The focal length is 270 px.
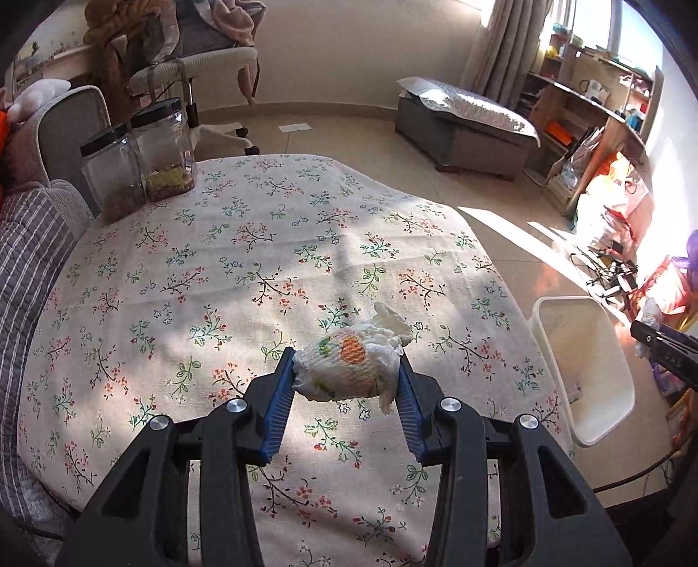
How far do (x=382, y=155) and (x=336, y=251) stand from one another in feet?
3.305

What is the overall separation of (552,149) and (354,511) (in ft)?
6.982

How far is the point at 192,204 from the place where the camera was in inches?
14.02

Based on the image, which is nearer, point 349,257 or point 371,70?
point 349,257

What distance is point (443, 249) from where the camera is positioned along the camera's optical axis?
32.4cm

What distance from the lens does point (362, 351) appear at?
109 millimetres

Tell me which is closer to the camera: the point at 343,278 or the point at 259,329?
the point at 259,329

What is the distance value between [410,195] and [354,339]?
403 mm

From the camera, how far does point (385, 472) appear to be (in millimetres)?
171

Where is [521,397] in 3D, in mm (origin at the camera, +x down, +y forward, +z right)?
(108, 209, 176)

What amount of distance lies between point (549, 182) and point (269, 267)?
1659 mm

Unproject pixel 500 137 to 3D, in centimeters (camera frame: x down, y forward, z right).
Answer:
(-69.1, 92.7, 71.3)

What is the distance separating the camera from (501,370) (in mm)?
226

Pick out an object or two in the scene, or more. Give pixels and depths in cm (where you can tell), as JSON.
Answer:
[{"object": "white bin", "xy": [585, 371]}, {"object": "crumpled printed tissue wad", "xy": [351, 364], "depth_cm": 10.7}, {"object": "flowered tablecloth", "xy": [218, 271], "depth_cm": 28.4}, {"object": "striped cushion", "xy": [31, 262]}]

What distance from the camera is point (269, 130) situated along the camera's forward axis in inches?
48.71

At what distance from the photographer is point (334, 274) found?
0.957 feet

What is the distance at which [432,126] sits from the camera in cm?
102.2

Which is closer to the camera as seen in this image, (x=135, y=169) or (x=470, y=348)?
(x=470, y=348)
